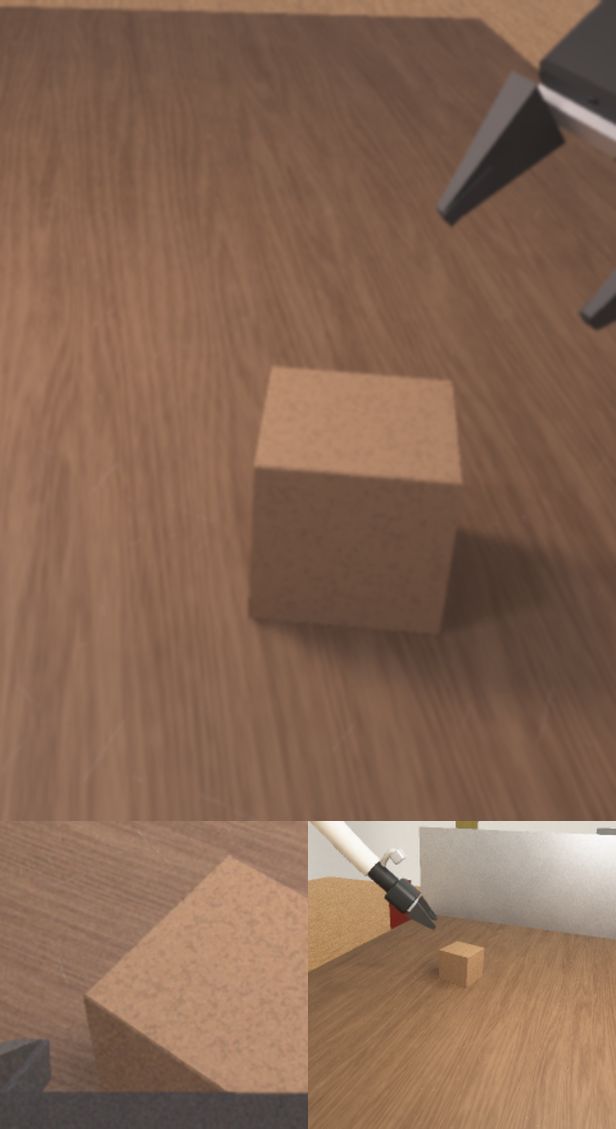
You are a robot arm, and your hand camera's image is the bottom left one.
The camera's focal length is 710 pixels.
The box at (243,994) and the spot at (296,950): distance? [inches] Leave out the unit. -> 1.1
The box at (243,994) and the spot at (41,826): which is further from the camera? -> spot at (41,826)
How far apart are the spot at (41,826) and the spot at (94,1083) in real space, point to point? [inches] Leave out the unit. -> 6.6
